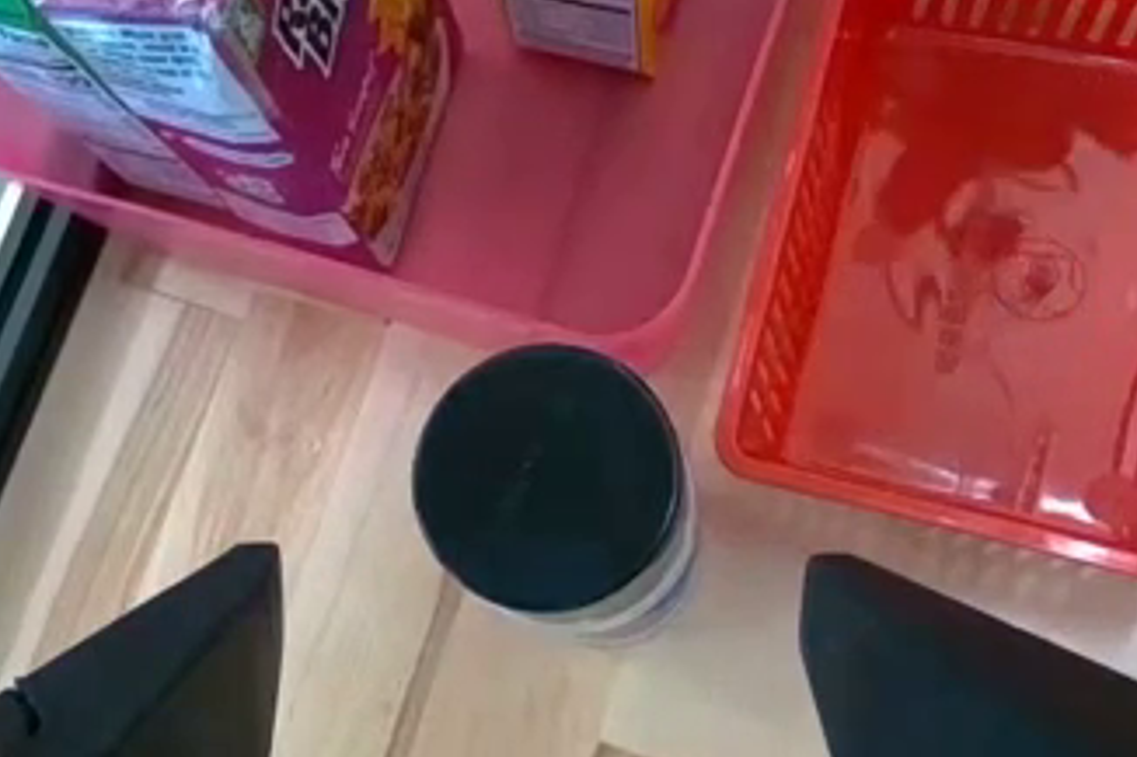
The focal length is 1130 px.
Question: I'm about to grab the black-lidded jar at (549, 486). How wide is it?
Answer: roughly 1.8 inches

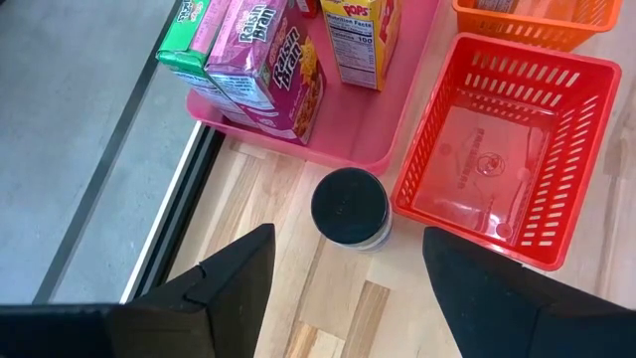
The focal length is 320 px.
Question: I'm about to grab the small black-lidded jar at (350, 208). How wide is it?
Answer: roughly 1.8 inches

